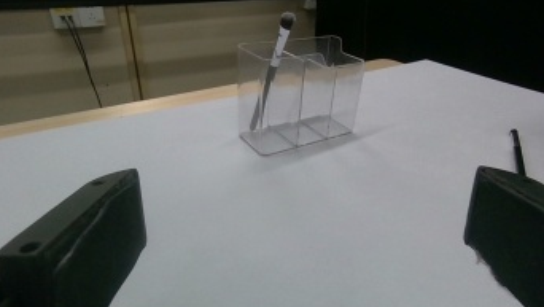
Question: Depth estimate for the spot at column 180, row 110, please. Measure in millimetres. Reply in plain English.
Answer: The depth of the spot at column 180, row 110 is 449 mm.

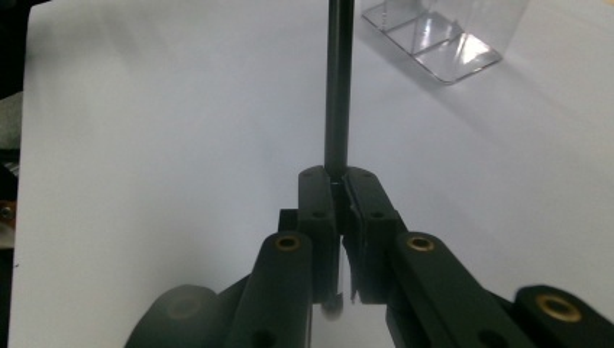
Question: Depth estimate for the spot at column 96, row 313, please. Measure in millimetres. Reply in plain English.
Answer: The depth of the spot at column 96, row 313 is 181 mm.

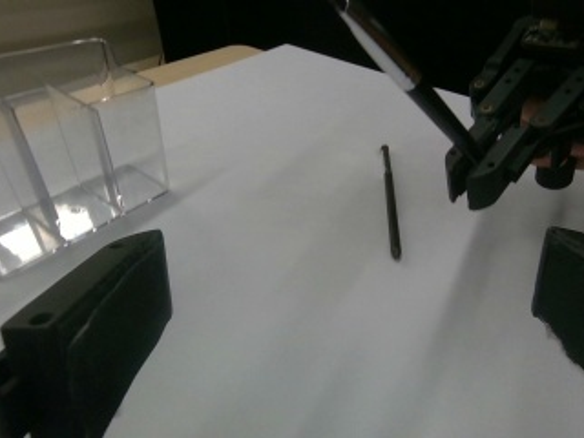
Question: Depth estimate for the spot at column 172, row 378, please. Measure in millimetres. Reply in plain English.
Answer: The depth of the spot at column 172, row 378 is 197 mm.

